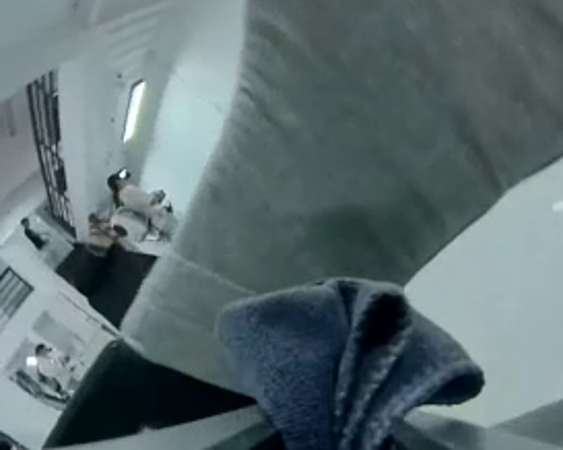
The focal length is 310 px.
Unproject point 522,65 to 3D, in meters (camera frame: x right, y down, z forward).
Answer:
(0.094, -0.067, 0.096)

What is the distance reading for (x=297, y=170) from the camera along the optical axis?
141 mm

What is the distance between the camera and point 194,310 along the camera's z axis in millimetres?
139

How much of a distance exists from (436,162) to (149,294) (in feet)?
0.477

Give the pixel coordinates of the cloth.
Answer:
[345,370]

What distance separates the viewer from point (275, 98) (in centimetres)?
13.6

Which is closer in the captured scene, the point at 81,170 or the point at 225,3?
the point at 225,3

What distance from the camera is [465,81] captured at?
10.9cm

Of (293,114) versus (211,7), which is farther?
(211,7)

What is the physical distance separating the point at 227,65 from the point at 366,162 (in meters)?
4.032

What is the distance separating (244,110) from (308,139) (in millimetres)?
32

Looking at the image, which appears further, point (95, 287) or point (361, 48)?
point (95, 287)

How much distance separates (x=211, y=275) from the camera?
13.9 cm

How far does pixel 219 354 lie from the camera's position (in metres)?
0.139

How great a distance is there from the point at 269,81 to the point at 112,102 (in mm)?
5046

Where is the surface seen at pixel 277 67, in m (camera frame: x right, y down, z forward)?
(-0.003, -0.071, 0.133)

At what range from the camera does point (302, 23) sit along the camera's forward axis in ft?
0.410

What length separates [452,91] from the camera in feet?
0.369
